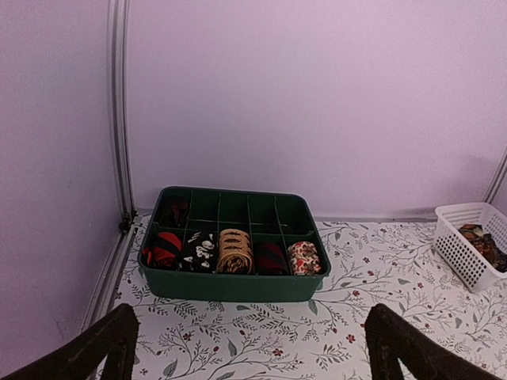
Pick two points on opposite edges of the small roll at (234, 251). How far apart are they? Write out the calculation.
Physical size ≈ 5.1 cm
Edge pixels: (219, 251), (251, 251)
Size in pixels = 251 - 219 = 32 px
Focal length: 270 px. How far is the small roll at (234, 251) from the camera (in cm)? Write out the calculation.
Distance from the camera = focal length * physical size / size in pixels = 270 * 5.1 / 32 = 43.0 cm
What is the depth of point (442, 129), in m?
0.59
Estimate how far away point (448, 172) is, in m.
0.67
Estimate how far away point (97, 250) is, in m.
0.46
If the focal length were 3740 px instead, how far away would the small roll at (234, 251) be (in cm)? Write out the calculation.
Distance from the camera = focal length * physical size / size in pixels = 3740 * 5.1 / 32 = 596.1 cm
